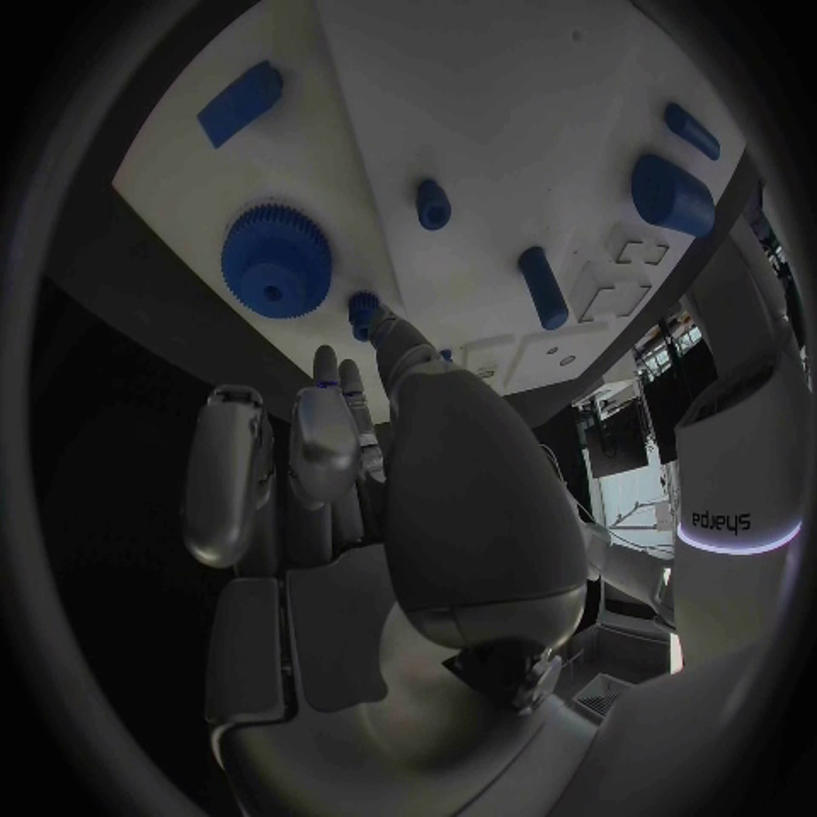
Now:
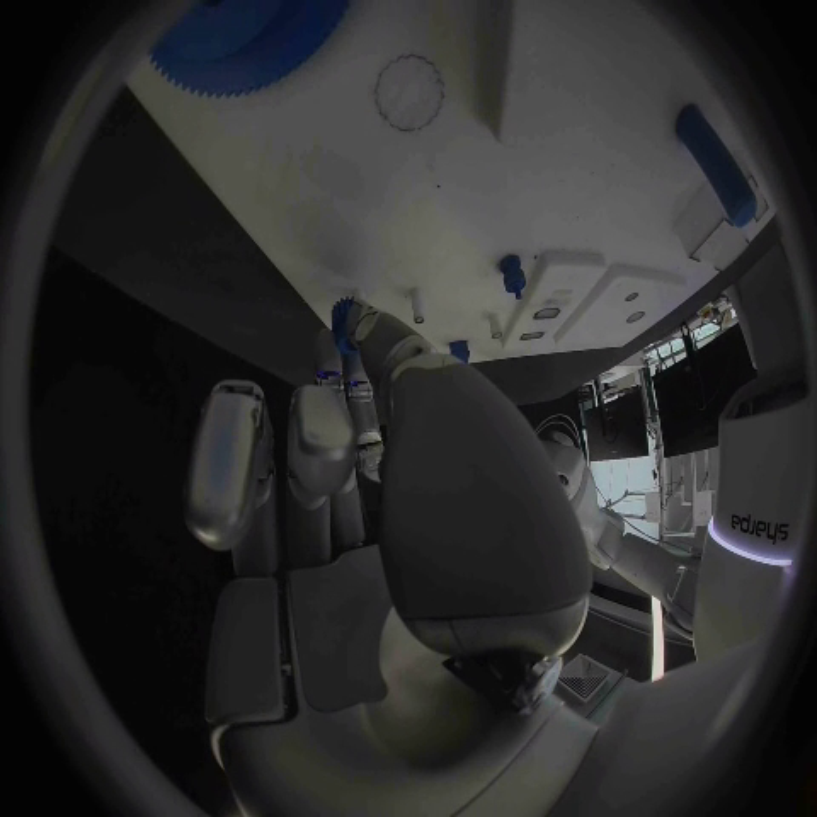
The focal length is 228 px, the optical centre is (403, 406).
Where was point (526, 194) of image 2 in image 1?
[438, 323]
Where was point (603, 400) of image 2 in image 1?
[600, 417]
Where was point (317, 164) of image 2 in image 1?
[321, 331]
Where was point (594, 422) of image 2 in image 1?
[595, 440]
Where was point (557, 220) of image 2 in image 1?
[466, 327]
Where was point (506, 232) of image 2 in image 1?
[433, 341]
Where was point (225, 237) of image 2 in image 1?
[271, 357]
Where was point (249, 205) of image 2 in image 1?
[286, 346]
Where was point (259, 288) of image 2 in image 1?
[289, 380]
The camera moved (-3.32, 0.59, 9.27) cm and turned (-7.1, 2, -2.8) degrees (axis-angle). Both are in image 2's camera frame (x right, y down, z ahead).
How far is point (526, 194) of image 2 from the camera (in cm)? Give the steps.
Same point in image 1: (438, 323)
Lens distortion: too large to triangulate
Estimated depth ≈ 8.2 cm
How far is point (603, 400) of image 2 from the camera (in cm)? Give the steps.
Same point in image 1: (600, 417)
Lens distortion: too large to triangulate
Estimated depth ≈ 120.1 cm
